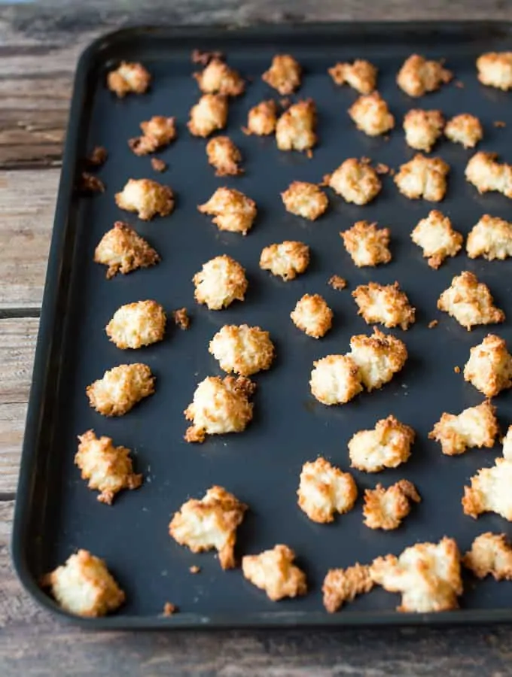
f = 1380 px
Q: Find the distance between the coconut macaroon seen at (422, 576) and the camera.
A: Roughly 70.3 centimeters.
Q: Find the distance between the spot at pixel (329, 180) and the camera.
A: Roughly 87.9 centimeters.
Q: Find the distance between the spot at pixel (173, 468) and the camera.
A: Roughly 75.9 centimeters.
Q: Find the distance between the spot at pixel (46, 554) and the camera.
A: Roughly 73.1 centimeters.
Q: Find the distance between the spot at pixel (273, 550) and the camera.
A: Roughly 72.3 centimeters.
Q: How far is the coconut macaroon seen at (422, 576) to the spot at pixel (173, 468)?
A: 15.1 centimeters or so.
